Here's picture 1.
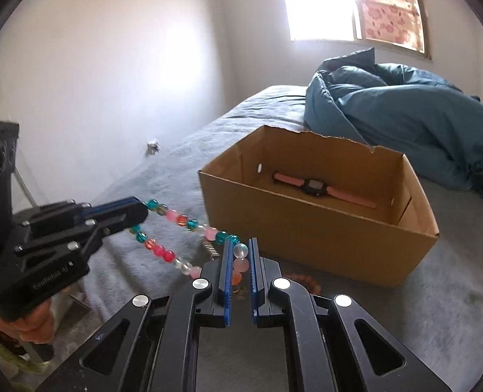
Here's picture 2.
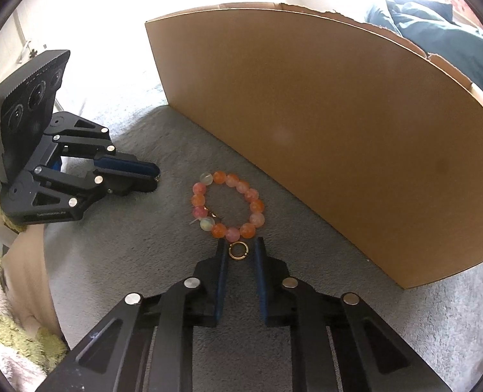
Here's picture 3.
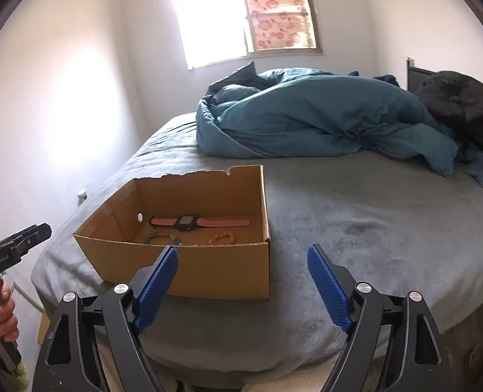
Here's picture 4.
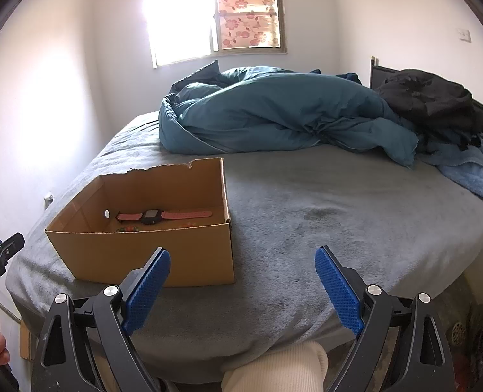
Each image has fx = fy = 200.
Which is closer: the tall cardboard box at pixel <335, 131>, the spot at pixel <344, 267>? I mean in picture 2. the tall cardboard box at pixel <335, 131>
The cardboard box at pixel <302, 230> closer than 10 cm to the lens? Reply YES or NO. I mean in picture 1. NO
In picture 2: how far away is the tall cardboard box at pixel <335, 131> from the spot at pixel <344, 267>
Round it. 8 cm
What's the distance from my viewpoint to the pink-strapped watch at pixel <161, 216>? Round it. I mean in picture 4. 39 cm
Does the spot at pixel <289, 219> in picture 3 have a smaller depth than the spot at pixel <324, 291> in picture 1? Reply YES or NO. NO
